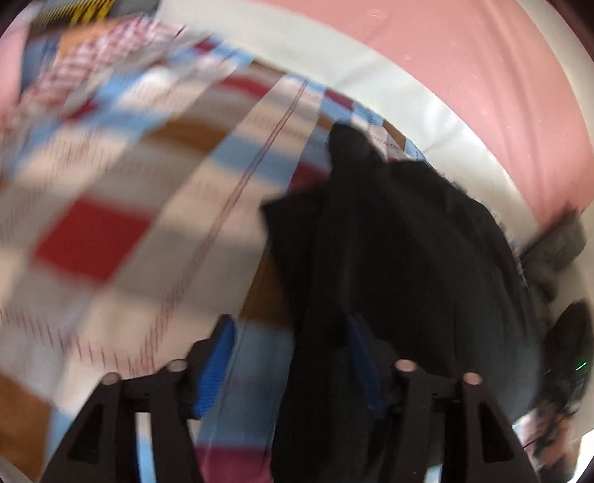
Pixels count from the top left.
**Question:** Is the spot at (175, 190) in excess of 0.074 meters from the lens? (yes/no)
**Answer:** Yes

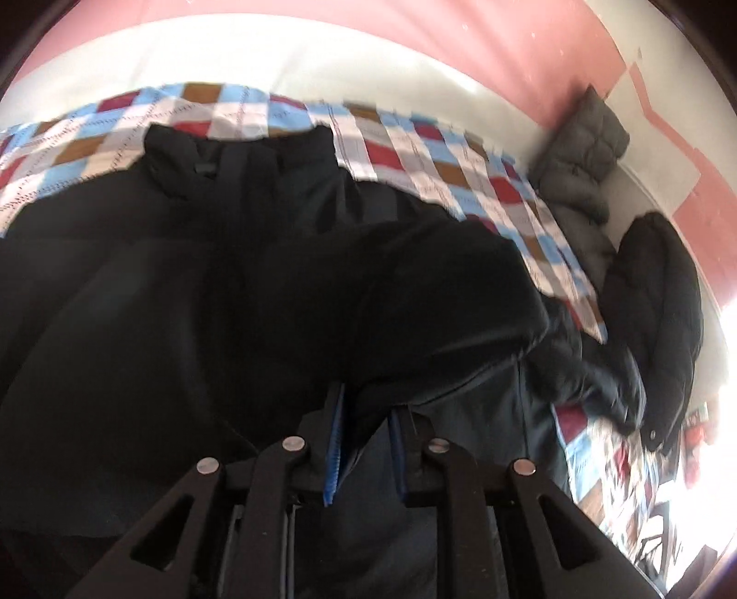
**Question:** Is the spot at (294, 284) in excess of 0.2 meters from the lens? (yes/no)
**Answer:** No

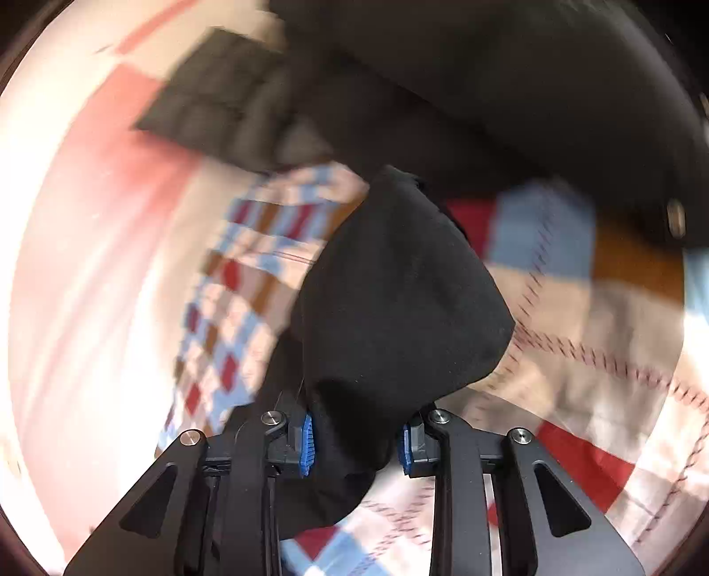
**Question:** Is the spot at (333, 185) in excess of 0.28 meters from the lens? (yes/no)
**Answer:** Yes

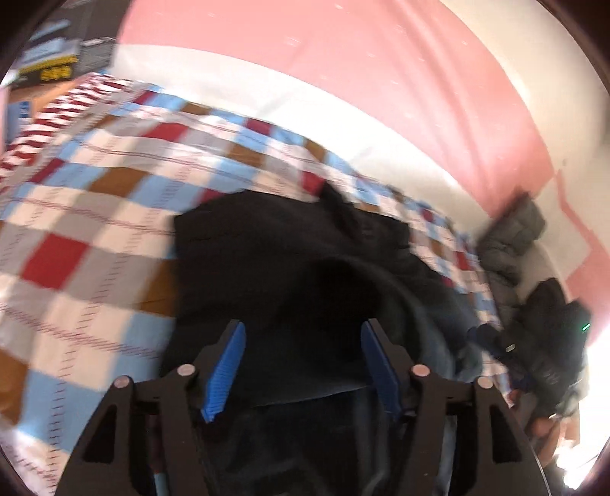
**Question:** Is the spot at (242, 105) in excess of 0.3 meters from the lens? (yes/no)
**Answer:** Yes

